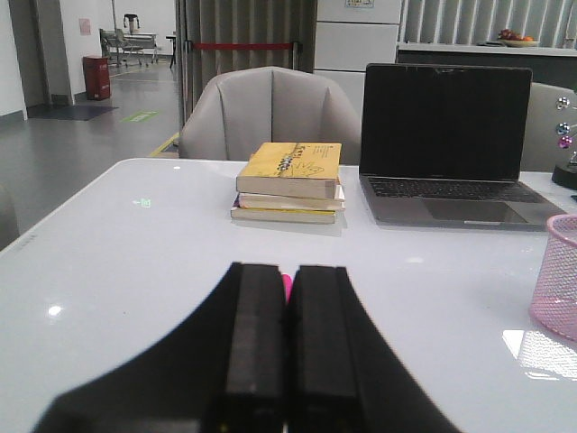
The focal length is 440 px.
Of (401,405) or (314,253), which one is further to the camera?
(314,253)

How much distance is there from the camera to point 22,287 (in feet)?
1.532

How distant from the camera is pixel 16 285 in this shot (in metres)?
0.470

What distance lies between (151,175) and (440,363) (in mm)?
616

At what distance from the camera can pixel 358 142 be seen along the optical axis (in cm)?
111.3

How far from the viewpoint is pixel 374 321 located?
0.433m

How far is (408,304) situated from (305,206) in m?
0.232

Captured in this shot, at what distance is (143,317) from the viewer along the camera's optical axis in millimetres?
425

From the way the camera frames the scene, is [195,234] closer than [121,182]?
Yes

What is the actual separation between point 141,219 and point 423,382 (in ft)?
1.445

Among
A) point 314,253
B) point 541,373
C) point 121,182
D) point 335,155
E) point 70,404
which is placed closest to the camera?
point 70,404

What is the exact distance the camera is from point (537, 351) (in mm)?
399

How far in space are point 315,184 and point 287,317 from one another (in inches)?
21.05

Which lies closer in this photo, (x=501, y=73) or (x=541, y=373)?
(x=541, y=373)

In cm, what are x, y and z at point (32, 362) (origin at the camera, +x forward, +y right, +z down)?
(36.6, -21.1, 13.6)

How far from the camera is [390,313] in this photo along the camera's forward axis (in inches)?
17.58

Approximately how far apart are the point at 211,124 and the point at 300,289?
1.056 m

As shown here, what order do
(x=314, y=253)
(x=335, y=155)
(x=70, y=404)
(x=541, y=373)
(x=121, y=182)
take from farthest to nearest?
(x=121, y=182) > (x=335, y=155) > (x=314, y=253) > (x=541, y=373) > (x=70, y=404)

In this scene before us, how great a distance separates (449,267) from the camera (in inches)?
21.10

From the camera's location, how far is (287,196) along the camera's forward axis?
0.640 metres

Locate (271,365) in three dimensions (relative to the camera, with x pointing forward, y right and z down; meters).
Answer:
(0.078, -0.003, 0.030)

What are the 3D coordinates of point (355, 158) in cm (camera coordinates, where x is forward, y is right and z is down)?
(111.4, 16.7, -9.6)

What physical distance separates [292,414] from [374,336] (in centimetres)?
2.5
